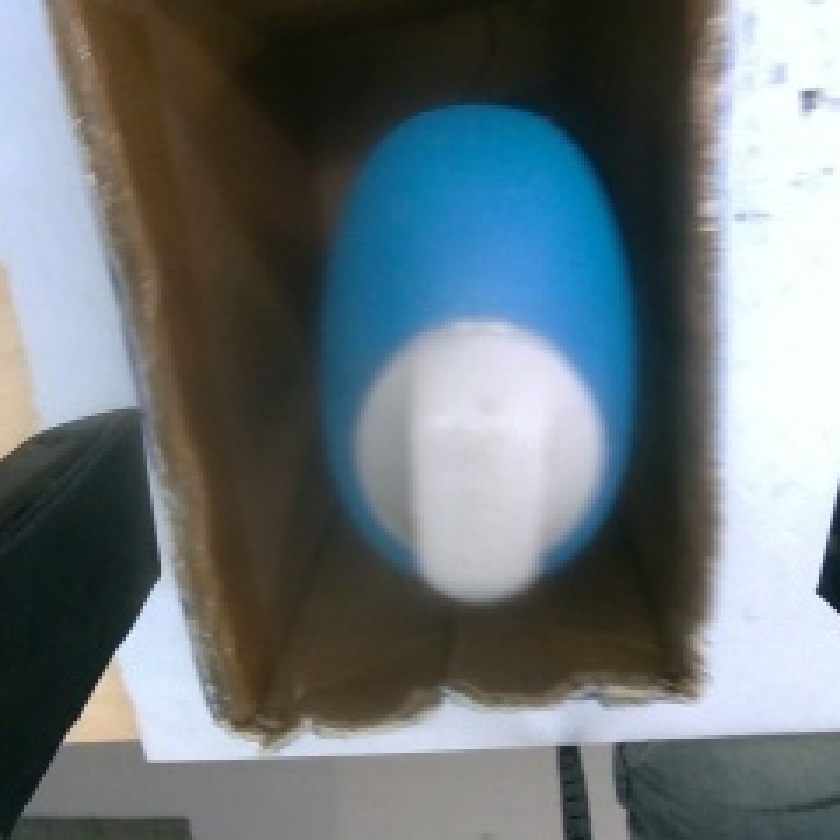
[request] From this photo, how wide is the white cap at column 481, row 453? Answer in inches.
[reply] 1.3 inches
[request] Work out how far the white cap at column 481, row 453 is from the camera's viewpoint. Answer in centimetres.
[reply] 9.1 centimetres
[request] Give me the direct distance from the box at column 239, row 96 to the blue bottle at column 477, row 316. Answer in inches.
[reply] 4.9 inches
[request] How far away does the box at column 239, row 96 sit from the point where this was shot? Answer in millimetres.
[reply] 191 millimetres
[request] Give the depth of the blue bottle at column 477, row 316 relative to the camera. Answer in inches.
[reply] 3.9 inches
